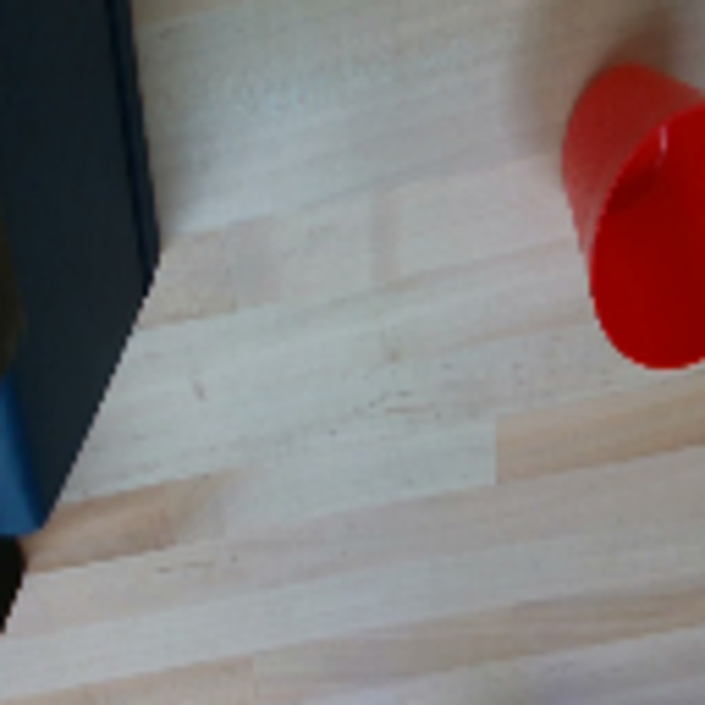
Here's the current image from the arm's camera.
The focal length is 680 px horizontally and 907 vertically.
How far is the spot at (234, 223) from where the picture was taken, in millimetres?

Around 353 millimetres.

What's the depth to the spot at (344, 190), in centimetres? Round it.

Depth: 35 centimetres.

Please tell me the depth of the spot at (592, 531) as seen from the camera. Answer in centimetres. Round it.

42 centimetres or so.

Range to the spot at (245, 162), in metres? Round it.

Depth: 0.34 metres.

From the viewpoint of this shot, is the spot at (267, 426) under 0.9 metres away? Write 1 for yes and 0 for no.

1

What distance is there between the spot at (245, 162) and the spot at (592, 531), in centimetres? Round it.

Somewhere around 27 centimetres.

